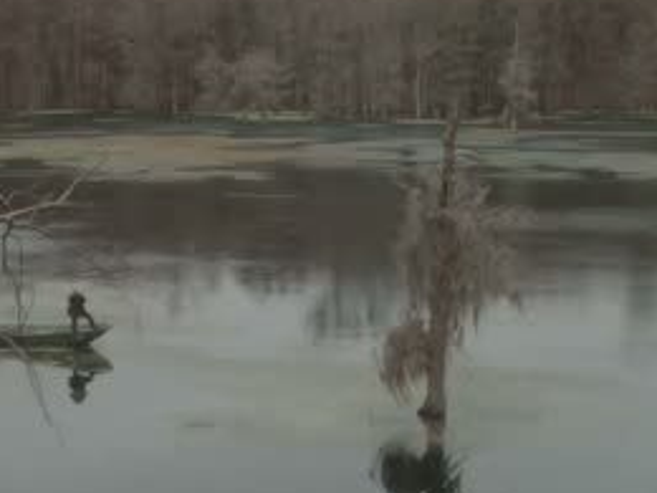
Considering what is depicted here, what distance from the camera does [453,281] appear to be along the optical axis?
20.7 m

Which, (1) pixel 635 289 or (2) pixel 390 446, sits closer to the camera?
(2) pixel 390 446

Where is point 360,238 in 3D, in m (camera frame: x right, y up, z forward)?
(0.75, 0.18, 37.39)

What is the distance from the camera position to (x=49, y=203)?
140 inches

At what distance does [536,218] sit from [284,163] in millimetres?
17574

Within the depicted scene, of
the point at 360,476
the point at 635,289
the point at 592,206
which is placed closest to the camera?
the point at 360,476

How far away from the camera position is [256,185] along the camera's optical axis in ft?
161

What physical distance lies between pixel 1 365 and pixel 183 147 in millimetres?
38915

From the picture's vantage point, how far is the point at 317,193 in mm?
46879

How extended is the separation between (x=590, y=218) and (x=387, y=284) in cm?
1194

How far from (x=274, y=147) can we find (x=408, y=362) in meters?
44.6

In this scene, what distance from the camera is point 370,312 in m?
28.9

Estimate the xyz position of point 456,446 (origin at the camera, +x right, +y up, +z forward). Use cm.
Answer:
(167, -262, 2031)

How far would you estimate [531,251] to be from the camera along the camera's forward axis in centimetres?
3615

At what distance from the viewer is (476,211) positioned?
69.4 ft

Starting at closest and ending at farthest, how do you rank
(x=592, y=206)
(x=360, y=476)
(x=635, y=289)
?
(x=360, y=476)
(x=635, y=289)
(x=592, y=206)

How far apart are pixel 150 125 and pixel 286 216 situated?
3794cm

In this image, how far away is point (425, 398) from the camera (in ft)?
71.1

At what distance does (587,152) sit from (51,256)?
3293 cm

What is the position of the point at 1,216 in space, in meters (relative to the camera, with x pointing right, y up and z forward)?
(-0.74, 0.07, 3.44)

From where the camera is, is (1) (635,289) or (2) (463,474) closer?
(2) (463,474)

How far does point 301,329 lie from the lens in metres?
27.1
